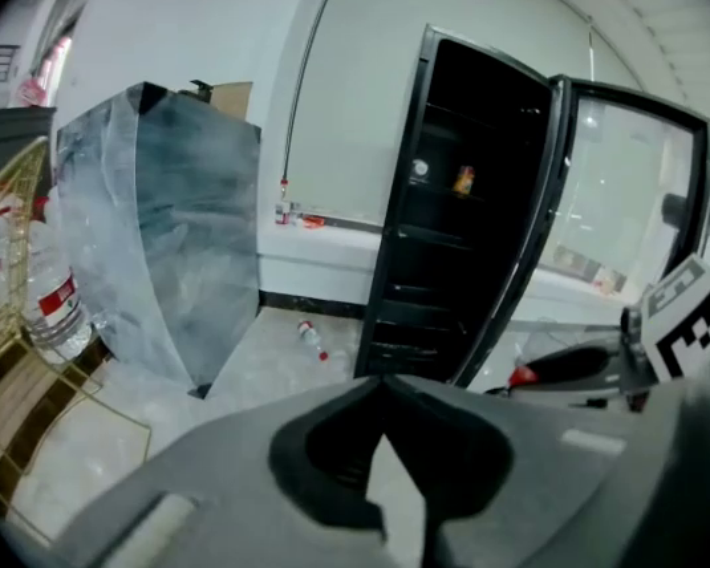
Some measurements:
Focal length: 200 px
Q1. How far is the black fridge at [473, 235] from me, looking through this camera? In inches, please. Format: JSON
A1. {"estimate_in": 25.5}

Q2. How far is the small bottle at [315, 339] from me, looking through this camera? In inches, please. Format: JSON
A2. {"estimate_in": 31.3}

Q3. How far is the surface at [279, 315] from me, looking through this camera? In inches, please. Format: JSON
A3. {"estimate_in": 37.4}

Q4. How far is the surface at [199, 248] from me, looking through this camera? In inches, please. Format: JSON
A4. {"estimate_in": 18.6}

Q5. How far is the surface at [230, 181] from me, looking through this camera? In inches, please. Format: JSON
A5. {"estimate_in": 20.9}

Q6. How far is the surface at [551, 199] from me, looking through this camera? In inches, please. Format: JSON
A6. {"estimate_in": 12.7}

Q7. Say the depth of the surface at [475, 366]. In inches, please. Format: JSON
A7. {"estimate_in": 22.0}

Q8. How far from the black fridge at [473, 235] is the small bottle at [315, 339]? In inches, please. Format: JSON
A8. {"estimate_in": 28.9}

